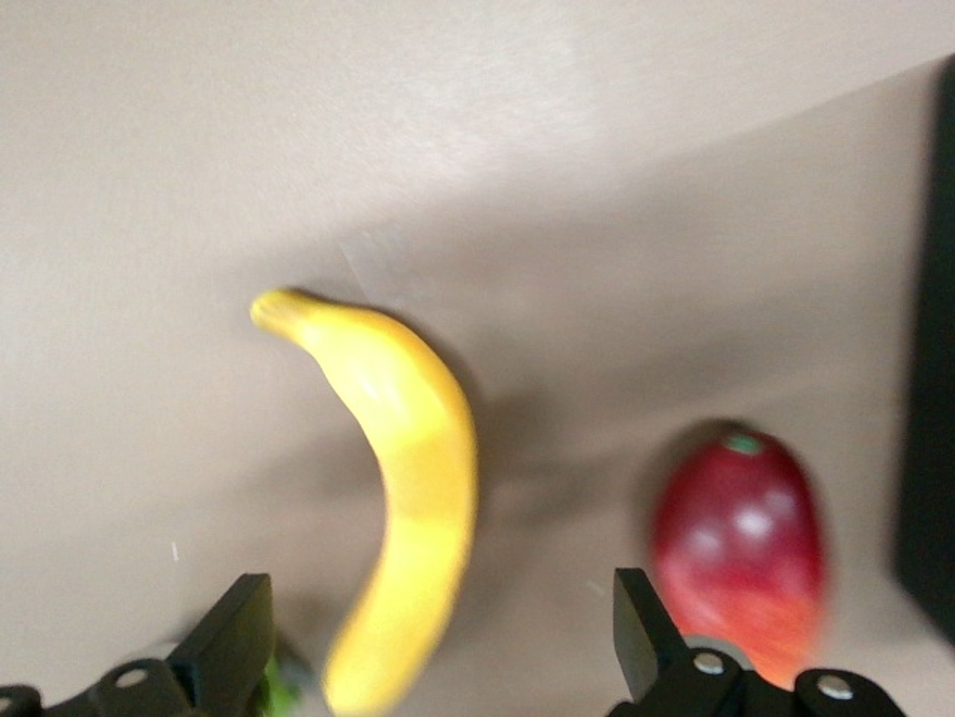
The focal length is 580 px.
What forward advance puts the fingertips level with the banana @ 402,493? 5.3 centimetres
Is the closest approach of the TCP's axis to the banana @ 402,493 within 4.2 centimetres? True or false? true
